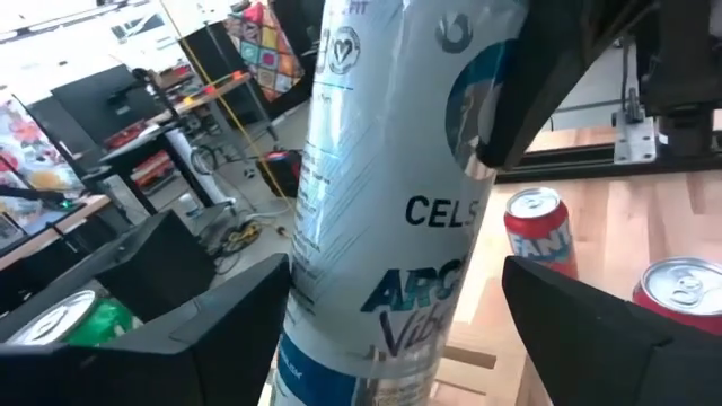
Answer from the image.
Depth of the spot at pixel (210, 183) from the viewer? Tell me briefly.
It's about 3.34 m away.
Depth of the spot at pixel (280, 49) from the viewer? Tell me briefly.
It's about 5.64 m away.
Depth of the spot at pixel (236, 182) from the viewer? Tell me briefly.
It's about 4.00 m away.
